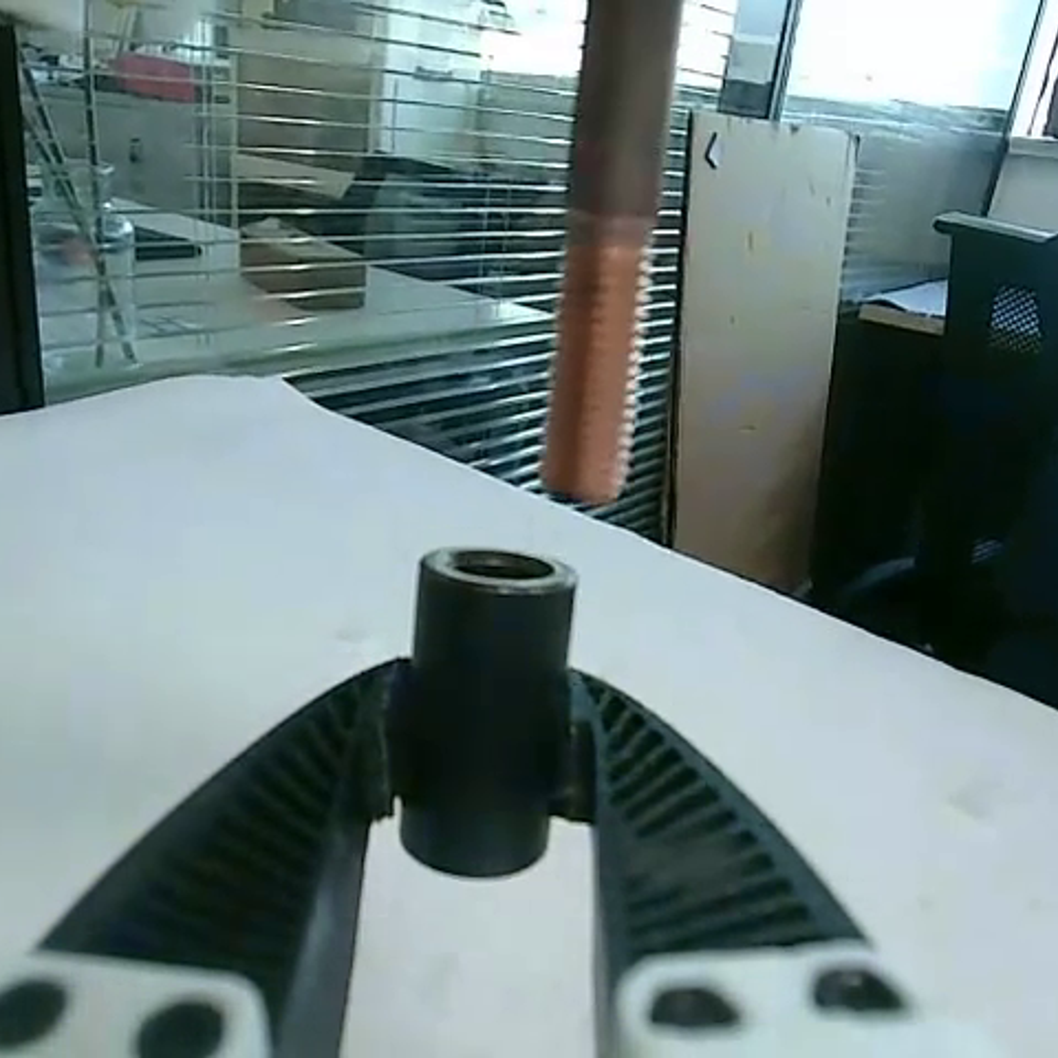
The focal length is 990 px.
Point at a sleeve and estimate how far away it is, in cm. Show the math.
Pixel: (490, 706)
Opposite edges: (475, 878), (487, 550)
Size in pixels = √((487 − 475)² + (878 − 550)²) = 328 px
Physical size ≈ 4.2 cm
Depth = focal length × physical size ÷ size in pixels = 990 × 4.2 ÷ 328 = 12.7 cm
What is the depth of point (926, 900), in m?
0.32
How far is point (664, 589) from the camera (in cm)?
49.7
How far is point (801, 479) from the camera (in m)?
1.76
